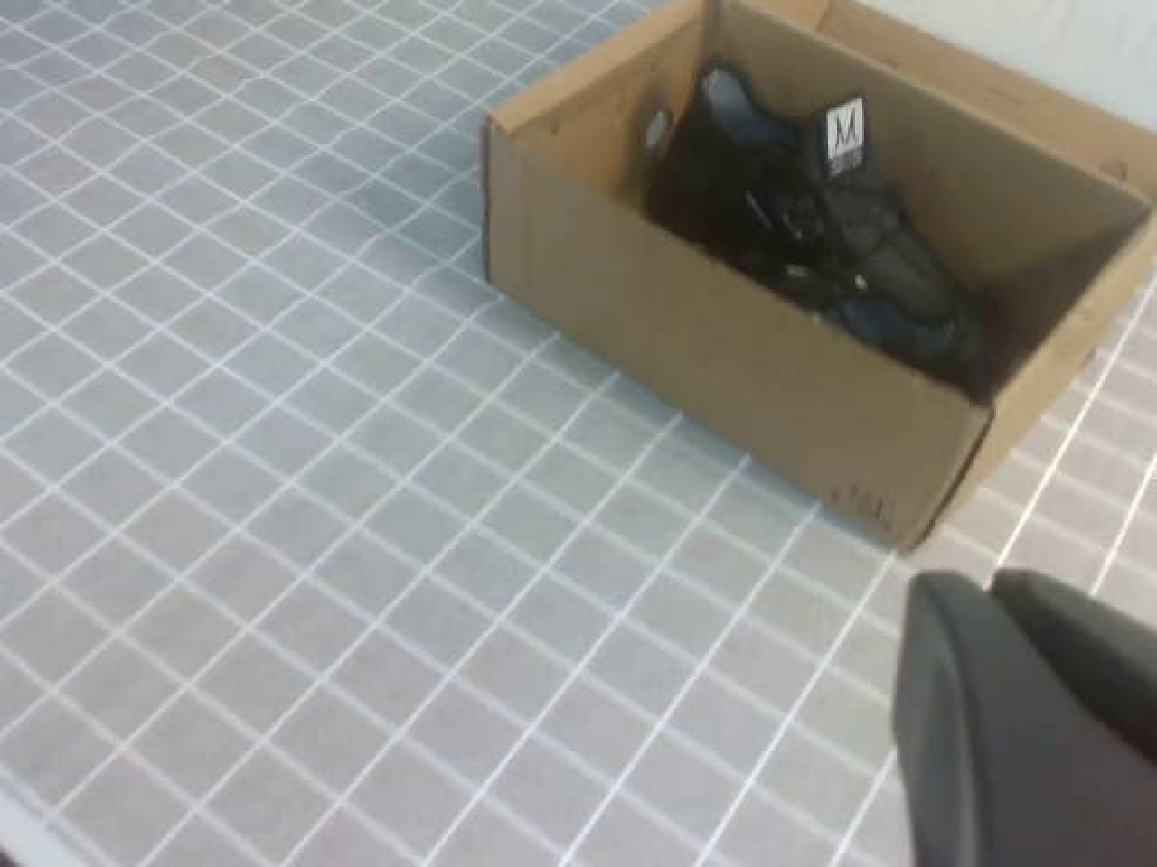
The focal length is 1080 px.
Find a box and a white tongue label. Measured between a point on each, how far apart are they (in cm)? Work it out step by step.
Box: pixel (1025, 185), depth ≈ 64.7 cm
White tongue label: pixel (845, 118), depth ≈ 64.6 cm
Difference in the image plane ≈ 11.4 cm
Depth difference = 64.7 - 64.6 = 0.1 cm
Total distance = sqrt(difference in the image plane^2 + depth difference^2) = sqrt(11.4^2 + 0.1^2) = 11.4 cm
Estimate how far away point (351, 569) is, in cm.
56.7
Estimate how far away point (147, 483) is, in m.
0.595
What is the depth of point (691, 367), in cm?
61.1
